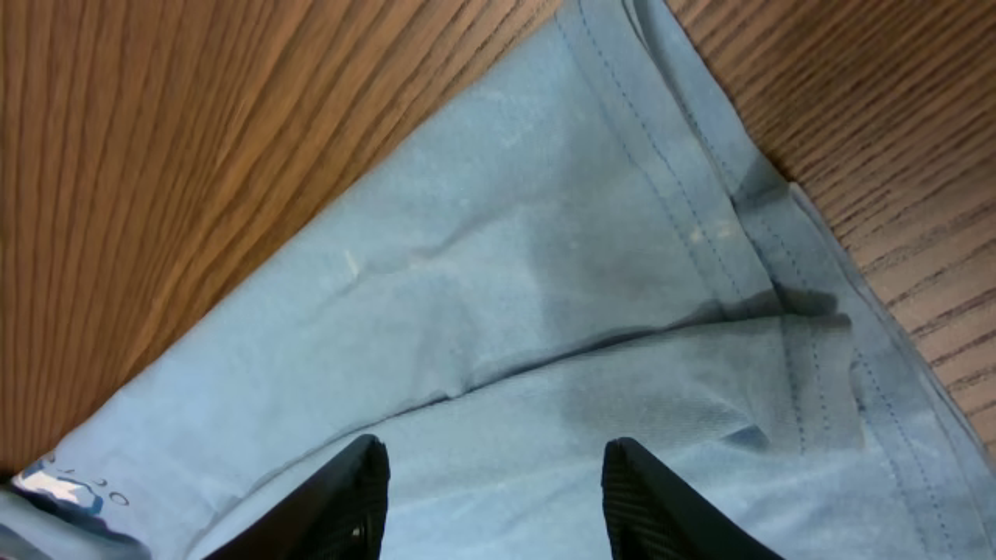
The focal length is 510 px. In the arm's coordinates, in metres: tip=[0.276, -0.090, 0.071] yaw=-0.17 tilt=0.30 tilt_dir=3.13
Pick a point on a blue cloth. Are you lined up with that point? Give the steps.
Blue cloth: pixel (571, 285)
Going straight down, the gripper lands at: (568, 278)
Offset right in the image ≈ 0.001 m
Offset up in the image ≈ -0.003 m
Image right, in the arm's axes = (cos(yaw), sin(yaw)) = (cos(-0.17), sin(-0.17)) = (0.986, -0.169)
Image up, in the arm's axes = (-sin(yaw), cos(yaw)) = (0.169, 0.986)
Move = offset right × image right + offset up × image up = 0.001 × (0.986, -0.169) + (-0.003) × (0.169, 0.986) = (0.000, -0.003) m
Target = tip + move = (0.276, -0.090) + (0.000, -0.003) = (0.276, -0.093) m
Length of the move = √(0.000² + (-0.003)²) = 0.003 m
Lined up (within 0.02 m)? 0.003 < 0.02, so yes
